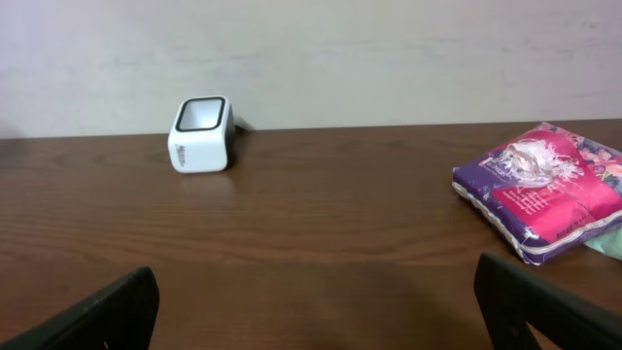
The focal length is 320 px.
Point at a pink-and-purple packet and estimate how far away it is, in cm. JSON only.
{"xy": [542, 184], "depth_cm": 29.4}
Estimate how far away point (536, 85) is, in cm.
54.1
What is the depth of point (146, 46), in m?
0.563
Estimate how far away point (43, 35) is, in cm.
56.9
